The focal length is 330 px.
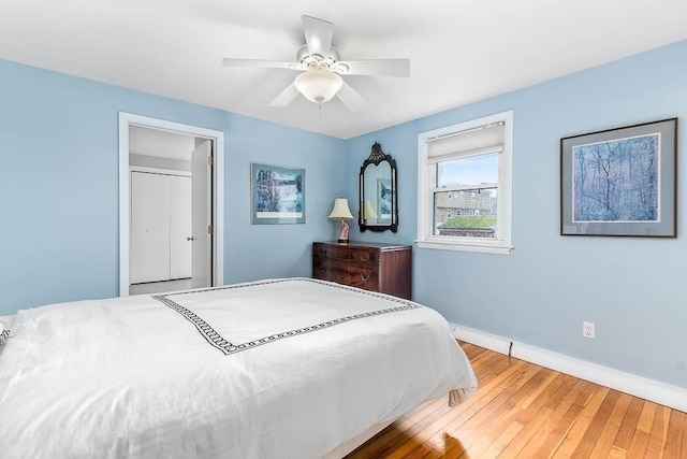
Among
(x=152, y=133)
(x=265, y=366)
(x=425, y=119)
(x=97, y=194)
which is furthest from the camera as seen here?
(x=152, y=133)

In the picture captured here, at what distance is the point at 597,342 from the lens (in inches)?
94.1

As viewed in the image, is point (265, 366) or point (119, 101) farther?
point (119, 101)

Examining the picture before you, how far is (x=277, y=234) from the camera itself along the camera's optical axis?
3.83m

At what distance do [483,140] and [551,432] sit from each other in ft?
7.77

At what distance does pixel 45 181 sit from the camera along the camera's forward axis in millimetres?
2494

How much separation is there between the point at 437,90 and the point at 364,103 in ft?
2.75

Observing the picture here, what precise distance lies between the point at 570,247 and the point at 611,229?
0.96ft

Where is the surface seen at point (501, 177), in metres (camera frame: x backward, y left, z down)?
(-2.99, -1.44, -0.47)

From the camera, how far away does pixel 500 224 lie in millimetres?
3000

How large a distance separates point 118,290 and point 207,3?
2380 mm

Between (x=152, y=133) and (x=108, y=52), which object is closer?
(x=108, y=52)

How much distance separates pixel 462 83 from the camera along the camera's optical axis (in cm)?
268

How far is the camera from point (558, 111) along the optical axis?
2.58 meters

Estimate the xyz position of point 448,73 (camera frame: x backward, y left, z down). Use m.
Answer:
(-2.51, -0.80, -1.19)

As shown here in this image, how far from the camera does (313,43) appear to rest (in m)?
1.84

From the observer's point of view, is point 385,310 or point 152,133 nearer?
point 385,310

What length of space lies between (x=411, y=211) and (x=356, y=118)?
1.18 meters

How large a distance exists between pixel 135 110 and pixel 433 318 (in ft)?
9.77

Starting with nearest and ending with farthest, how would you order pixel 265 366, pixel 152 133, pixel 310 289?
pixel 265 366 → pixel 310 289 → pixel 152 133

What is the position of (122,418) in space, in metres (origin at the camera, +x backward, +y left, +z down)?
(-0.84, 0.56, 0.48)

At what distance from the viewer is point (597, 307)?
2.39 m

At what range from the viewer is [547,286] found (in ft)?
8.68
